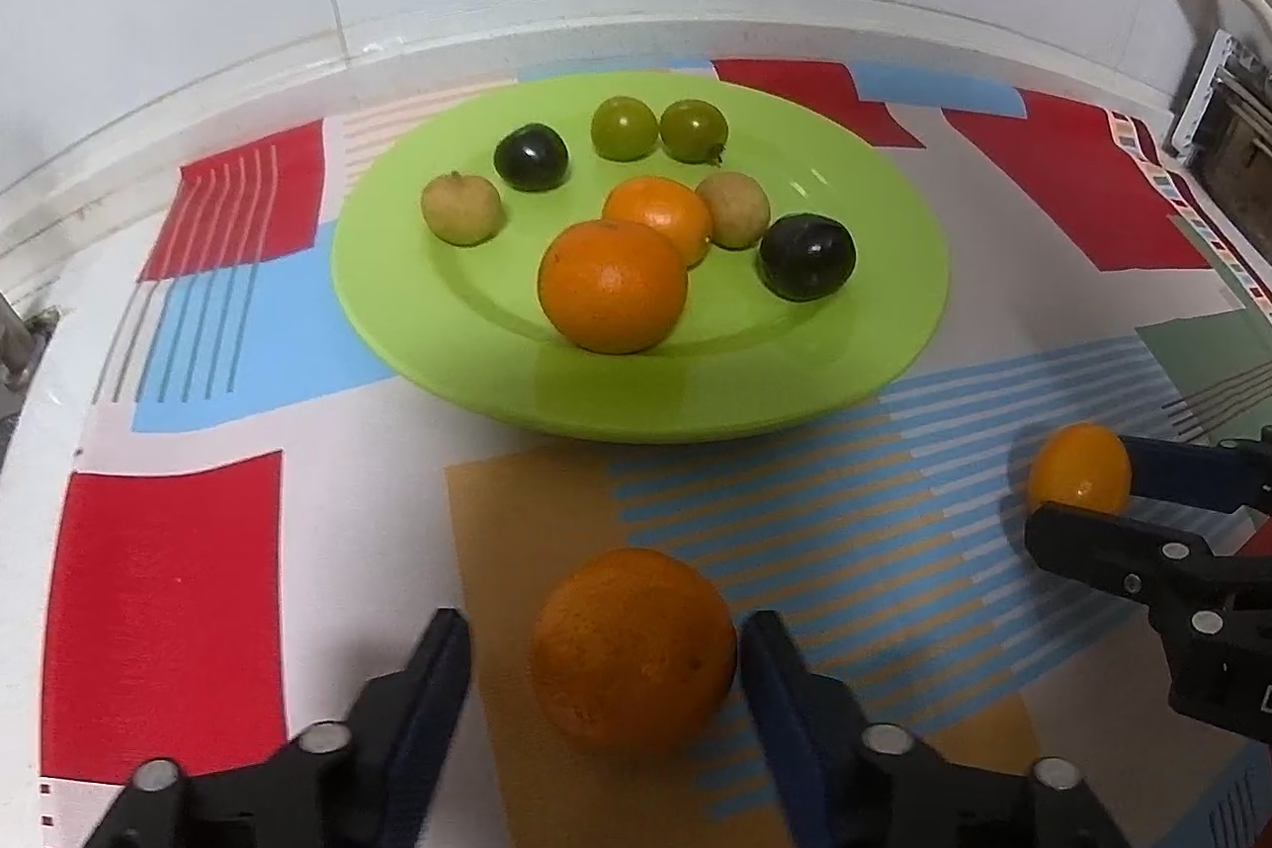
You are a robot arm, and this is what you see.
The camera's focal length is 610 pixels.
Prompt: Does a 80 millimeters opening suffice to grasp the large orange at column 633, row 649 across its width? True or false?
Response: True.

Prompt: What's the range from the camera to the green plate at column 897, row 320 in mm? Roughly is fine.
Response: 165 millimeters.

